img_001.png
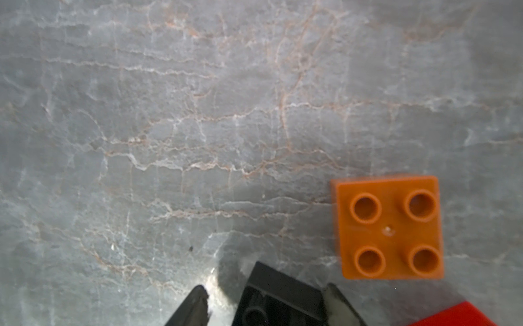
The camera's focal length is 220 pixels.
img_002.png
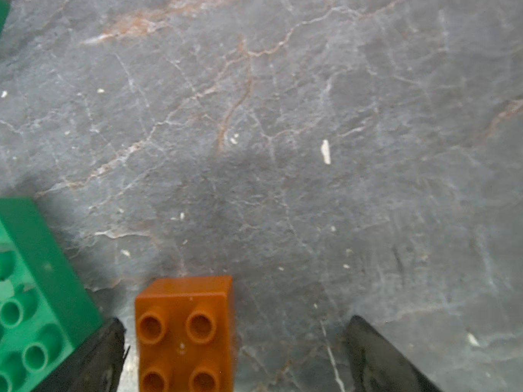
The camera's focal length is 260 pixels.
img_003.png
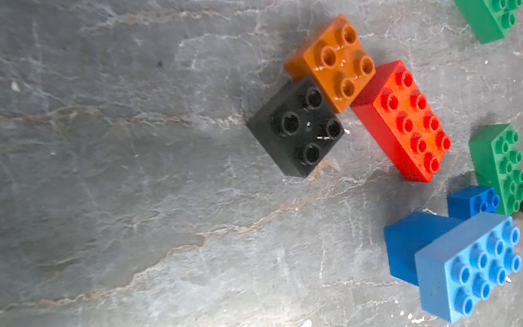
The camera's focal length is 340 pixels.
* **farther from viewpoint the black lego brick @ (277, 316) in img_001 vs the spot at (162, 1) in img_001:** spot at (162, 1) in img_001
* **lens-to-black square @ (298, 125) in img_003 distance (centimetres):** 14.6
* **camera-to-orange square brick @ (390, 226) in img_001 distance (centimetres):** 7.3
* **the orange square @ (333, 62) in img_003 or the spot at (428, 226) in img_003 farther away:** spot at (428, 226) in img_003
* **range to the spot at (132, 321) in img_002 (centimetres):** 10.3
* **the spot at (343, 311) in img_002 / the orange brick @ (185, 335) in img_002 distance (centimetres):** 6.0
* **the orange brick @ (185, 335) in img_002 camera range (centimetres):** 8.3
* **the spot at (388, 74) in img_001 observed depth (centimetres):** 9.0
